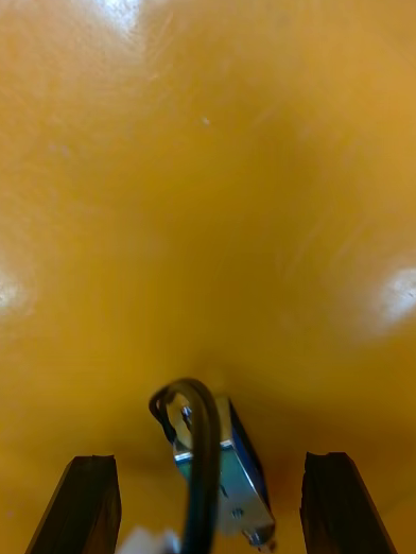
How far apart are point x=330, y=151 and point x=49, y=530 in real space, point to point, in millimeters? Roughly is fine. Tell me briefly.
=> It's about 91 millimeters.
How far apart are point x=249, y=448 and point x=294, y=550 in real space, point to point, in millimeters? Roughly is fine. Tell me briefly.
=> It's about 50 millimeters.
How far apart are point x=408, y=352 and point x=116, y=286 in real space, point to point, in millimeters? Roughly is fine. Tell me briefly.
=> It's about 71 millimeters.
